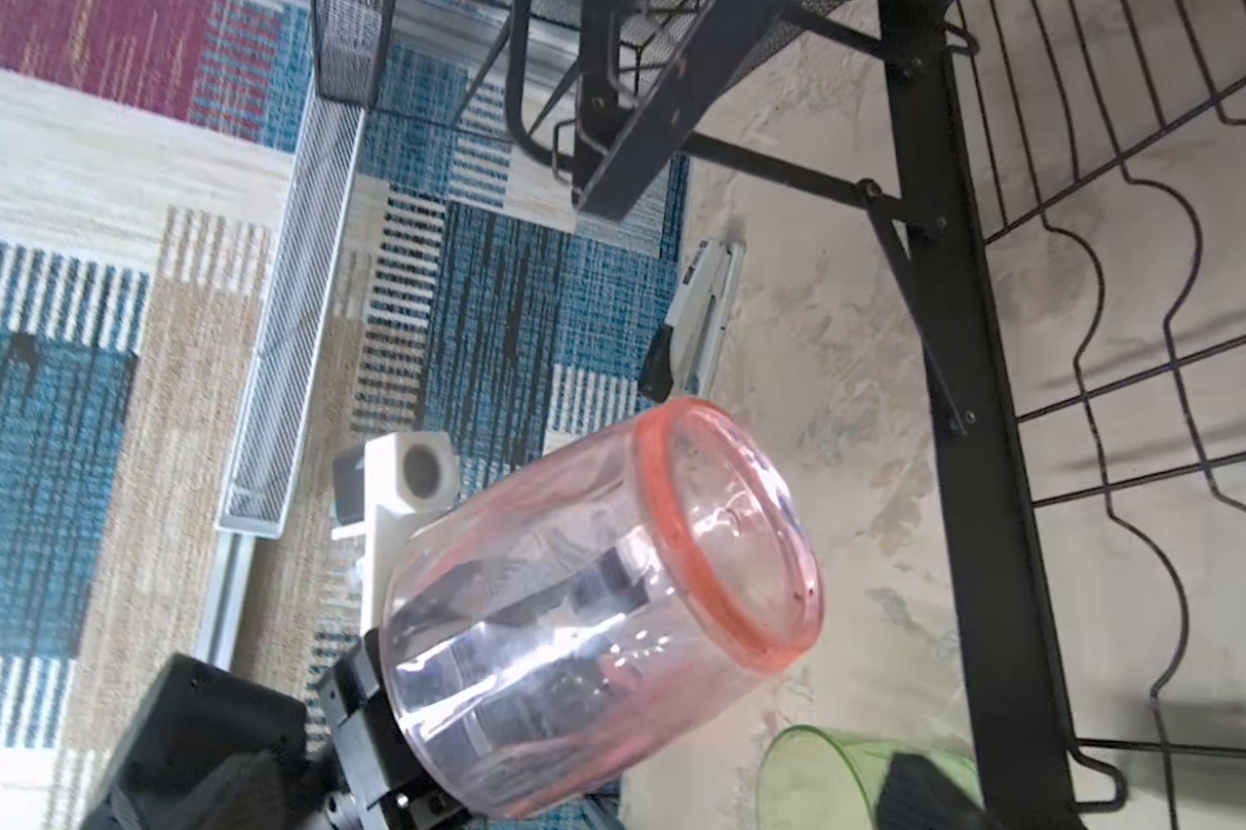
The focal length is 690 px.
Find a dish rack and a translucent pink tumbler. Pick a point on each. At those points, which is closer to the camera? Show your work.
Dish rack: pixel (1224, 246), depth ≈ 26.9 cm
Translucent pink tumbler: pixel (609, 593), depth ≈ 15.3 cm
Compare the depths: 15.3 < 26.9
Closer to the camera: translucent pink tumbler
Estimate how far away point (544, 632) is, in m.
0.161
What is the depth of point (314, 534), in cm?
68.6
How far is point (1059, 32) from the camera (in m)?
0.347
